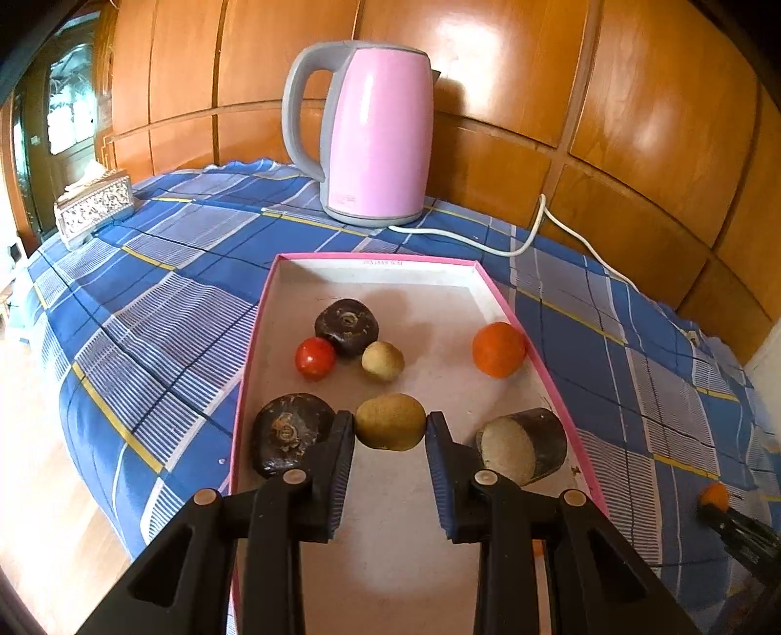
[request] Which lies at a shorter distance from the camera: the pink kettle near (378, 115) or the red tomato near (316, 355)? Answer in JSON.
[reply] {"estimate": "red tomato"}
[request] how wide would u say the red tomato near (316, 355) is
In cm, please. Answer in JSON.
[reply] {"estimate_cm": 3}
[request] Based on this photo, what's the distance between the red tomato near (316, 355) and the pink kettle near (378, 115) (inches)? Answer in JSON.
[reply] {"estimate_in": 11}
